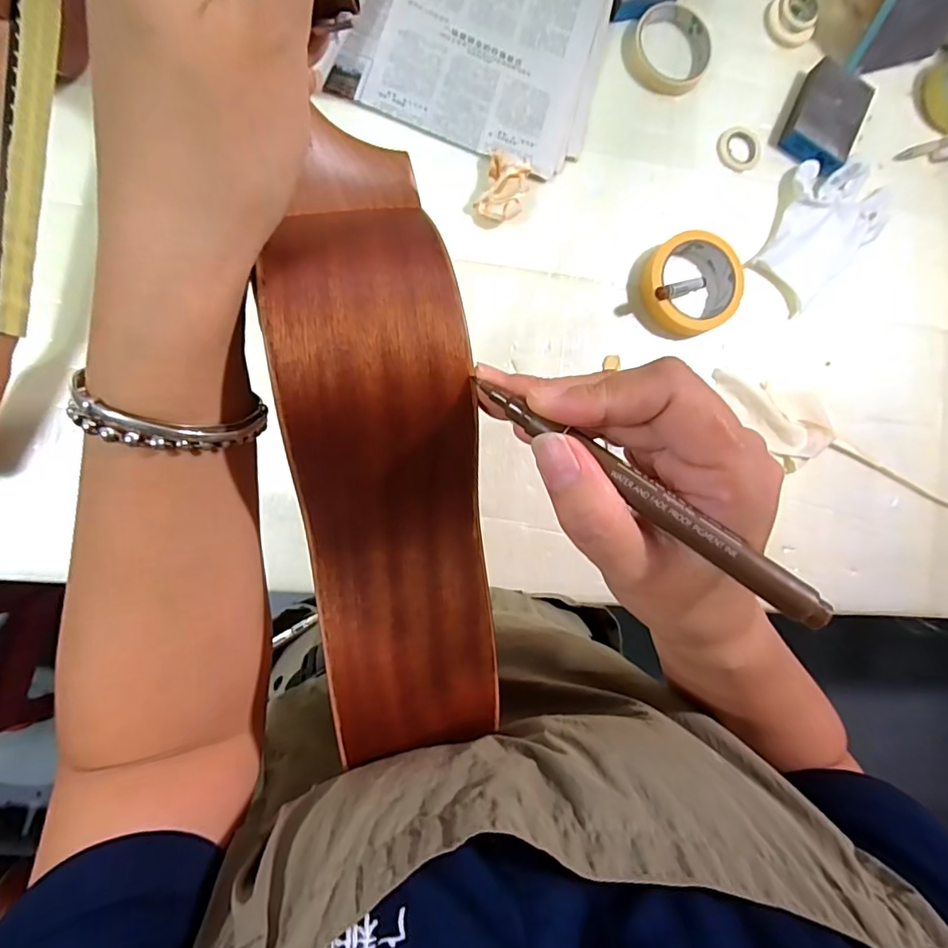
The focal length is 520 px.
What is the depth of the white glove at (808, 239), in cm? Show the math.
Edges: (759, 275), (868, 166)
Actual size ≈ 17.0 cm
Size in the image = sqrt((868 - 759)^2 + (275 - 166)^2) = 154 px
Depth = focal length * actual size / size in the image = 520 * 17.0 / 154 = 57.4 cm
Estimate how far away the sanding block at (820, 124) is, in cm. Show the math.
Edges: (841, 65), (798, 162)
Actual size ≈ 11.8 cm
Size in the image = sqrt((841 - 798)^2 + (162 - 65)^2) = 106 px
Depth = focal length * actual size / size in the image = 520 * 11.8 / 106 = 57.9 cm
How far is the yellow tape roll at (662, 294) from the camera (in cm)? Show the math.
Edges: (691, 230), (690, 337)
Actual size ≈ 11.2 cm
Size in the image = sqrt((691 - 690)^2 + (337 - 230)^2) = 107 px
Depth = focal length * actual size / size in the image = 520 * 11.2 / 107 = 54.4 cm
